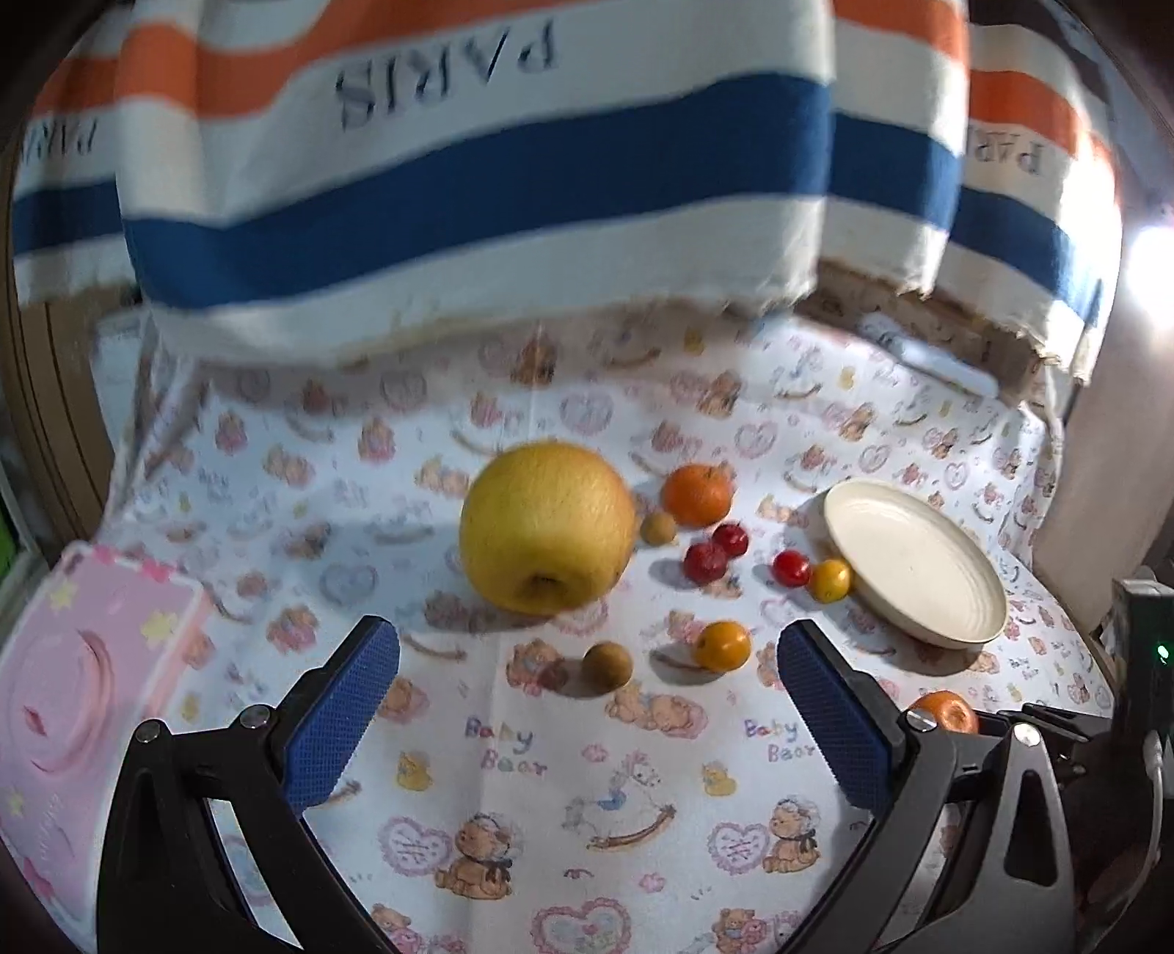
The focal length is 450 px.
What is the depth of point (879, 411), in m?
0.321
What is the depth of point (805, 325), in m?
0.303
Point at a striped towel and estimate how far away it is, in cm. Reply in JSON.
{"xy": [902, 164], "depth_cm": 16.9}
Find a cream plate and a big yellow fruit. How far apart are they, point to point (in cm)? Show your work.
Cream plate: pixel (919, 571), depth ≈ 29.5 cm
Big yellow fruit: pixel (548, 518), depth ≈ 19.1 cm
Offset in the image plane ≈ 29.9 cm
Depth offset = 29.5 - 19.1 = 10.4 cm
Total distance = √(offset in the image plane² + depth offset²) = √(29.9² + 10.4²) = 31.7 cm
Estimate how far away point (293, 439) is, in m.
0.296
